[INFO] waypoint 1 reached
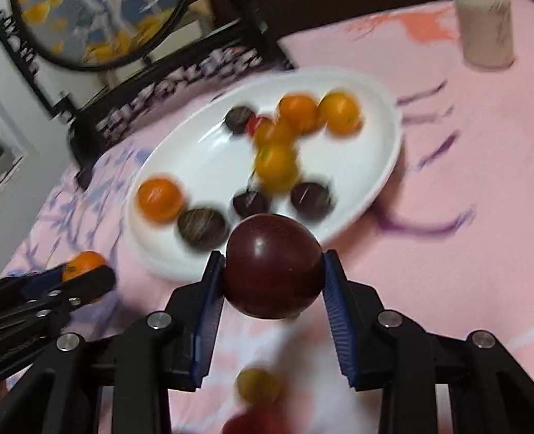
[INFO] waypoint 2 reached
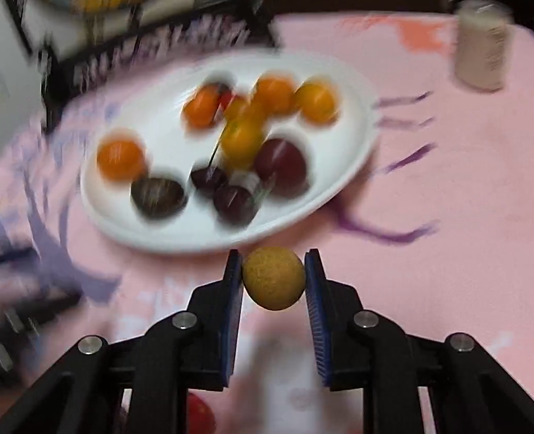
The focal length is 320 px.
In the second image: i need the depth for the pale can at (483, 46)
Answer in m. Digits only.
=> 0.225
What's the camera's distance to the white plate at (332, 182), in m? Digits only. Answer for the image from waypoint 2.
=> 0.197
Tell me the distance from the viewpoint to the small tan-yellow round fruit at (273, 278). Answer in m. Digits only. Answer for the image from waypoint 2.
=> 0.114
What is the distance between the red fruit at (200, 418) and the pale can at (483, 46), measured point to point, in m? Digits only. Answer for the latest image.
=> 0.367
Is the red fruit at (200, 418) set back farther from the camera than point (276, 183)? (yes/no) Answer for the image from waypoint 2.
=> No
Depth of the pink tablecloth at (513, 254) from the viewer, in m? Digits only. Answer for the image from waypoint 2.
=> 0.154
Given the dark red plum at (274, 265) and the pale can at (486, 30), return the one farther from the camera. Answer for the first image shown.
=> pale can
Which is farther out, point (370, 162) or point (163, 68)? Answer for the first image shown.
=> point (163, 68)
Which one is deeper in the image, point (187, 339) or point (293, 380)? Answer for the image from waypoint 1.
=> point (293, 380)
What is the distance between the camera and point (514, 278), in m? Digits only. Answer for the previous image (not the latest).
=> 0.138
